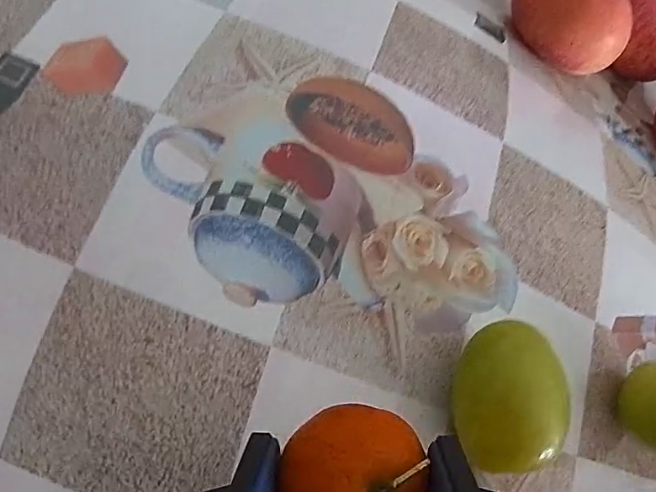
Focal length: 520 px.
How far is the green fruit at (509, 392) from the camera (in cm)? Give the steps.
Physical span ≈ 4.8 cm
Edges: (506, 319), (513, 471)
Span in the image = √((513 - 506)² + (471 - 319)²) = 152 px
Depth = focal length · physical span / span in the image = 520 · 4.8 / 152 = 16.4 cm
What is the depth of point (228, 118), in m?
0.172
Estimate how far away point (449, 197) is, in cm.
20.0
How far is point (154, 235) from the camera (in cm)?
15.3
